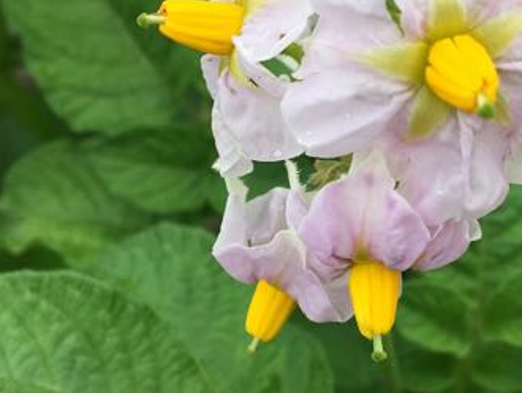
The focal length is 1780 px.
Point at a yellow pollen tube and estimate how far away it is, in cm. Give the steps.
Location: (198, 24)
Edge pixels: (138, 16), (241, 29)
Span in the image = sqrt((241 - 138)^2 + (29 - 16)^2) = 104 px
Real span ≈ 1.0 cm
Distance = focal length * real span / span in the image = 1780 * 1.0 / 104 = 17.1 cm
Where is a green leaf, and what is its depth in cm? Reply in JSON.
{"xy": [38, 351], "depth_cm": 20.3}
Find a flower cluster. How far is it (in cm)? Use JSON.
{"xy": [386, 59], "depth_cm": 16.8}
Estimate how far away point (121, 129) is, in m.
0.258
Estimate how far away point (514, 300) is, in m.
0.233
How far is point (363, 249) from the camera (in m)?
0.173
